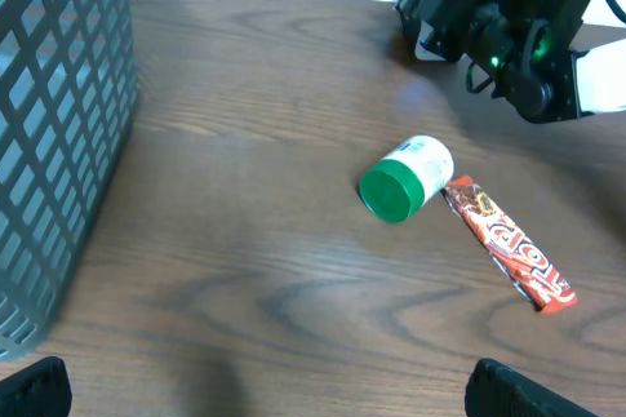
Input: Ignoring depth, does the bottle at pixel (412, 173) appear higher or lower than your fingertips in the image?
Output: higher
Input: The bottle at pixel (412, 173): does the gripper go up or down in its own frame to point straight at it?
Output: down
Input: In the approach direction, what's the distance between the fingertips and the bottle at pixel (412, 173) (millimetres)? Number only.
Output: 334
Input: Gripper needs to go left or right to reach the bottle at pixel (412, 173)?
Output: right
